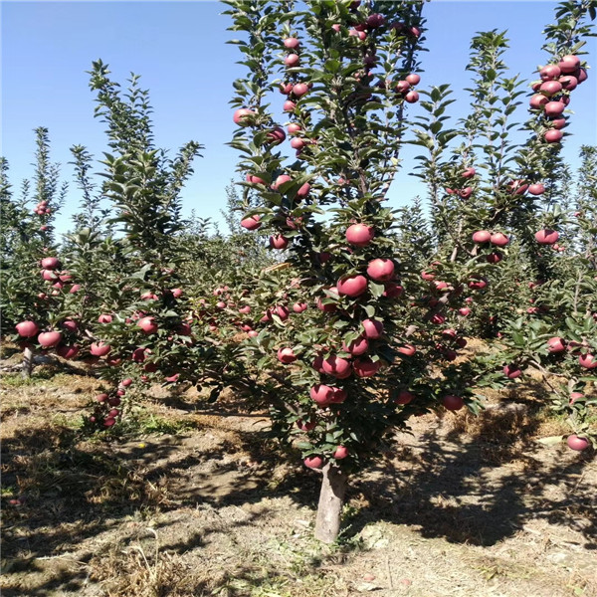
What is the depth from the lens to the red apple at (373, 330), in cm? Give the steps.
Edges: (362, 326), (383, 326)
Physical span across the line of sight: about 15.1 cm
Apparent span = 383 - 362 = 21 px
Focal length: about 430 px
Depth = focal length * physical span / apparent span = 430 * 15.1 / 21 = 309.2 cm
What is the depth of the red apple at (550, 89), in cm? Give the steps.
Edges: (539, 88), (561, 88)
Physical span across the line of sight: about 21.4 cm
Apparent span = 561 - 539 = 22 px
Depth = focal length * physical span / apparent span = 430 * 21.4 / 22 = 418.3 cm
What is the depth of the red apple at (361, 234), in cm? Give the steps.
Edges: (344, 234), (374, 234)
Physical span across the line of sight: about 20.6 cm
Apparent span = 374 - 344 = 30 px
Depth = focal length * physical span / apparent span = 430 * 20.6 / 30 = 295.3 cm
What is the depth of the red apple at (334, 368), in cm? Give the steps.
Edges: (321, 367), (351, 367)
Physical span across the line of sight: about 22.8 cm
Apparent span = 351 - 321 = 30 px
Depth = focal length * physical span / apparent span = 430 * 22.8 / 30 = 326.8 cm
